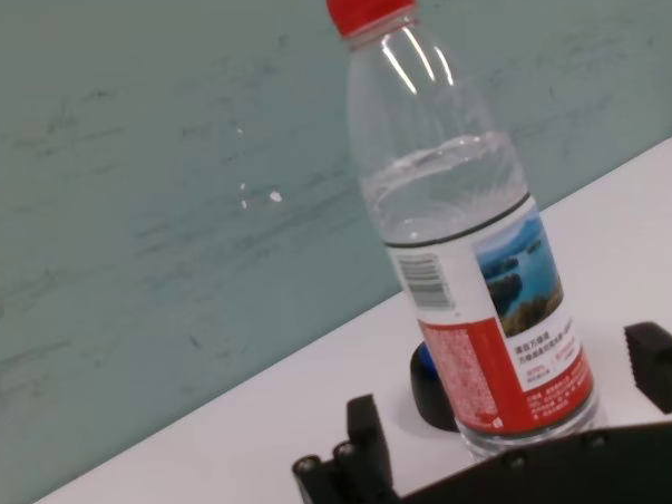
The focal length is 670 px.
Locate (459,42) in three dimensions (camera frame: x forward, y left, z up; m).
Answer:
(0.601, -0.110, 0.186)

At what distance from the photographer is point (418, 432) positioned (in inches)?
14.85

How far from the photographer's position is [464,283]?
0.259m

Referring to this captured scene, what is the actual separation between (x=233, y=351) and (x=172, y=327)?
53 mm

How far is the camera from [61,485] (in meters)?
0.497

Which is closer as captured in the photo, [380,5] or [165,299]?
[380,5]

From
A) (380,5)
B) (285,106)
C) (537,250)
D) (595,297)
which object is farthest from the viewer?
(285,106)

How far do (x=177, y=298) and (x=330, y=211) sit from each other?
0.471 feet

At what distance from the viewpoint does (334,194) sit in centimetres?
56.4

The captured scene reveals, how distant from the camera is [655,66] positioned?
0.702 meters

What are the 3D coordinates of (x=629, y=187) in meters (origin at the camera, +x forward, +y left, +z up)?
(0.624, -0.273, 0.060)

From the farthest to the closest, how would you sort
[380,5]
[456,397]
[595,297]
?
[595,297] → [456,397] → [380,5]

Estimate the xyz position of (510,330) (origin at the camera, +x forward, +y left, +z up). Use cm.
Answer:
(26.3, -6.9, -3.1)

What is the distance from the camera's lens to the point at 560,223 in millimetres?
608

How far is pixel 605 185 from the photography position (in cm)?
65.7

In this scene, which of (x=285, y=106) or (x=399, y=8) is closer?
(x=399, y=8)

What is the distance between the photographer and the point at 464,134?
25.2cm

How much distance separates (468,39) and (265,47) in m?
0.193

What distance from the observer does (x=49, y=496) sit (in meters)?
0.487

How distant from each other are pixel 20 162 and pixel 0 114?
0.033 metres

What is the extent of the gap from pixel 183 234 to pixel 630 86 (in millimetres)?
481

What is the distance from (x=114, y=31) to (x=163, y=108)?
2.36 inches

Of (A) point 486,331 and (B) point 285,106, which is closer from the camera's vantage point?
(A) point 486,331
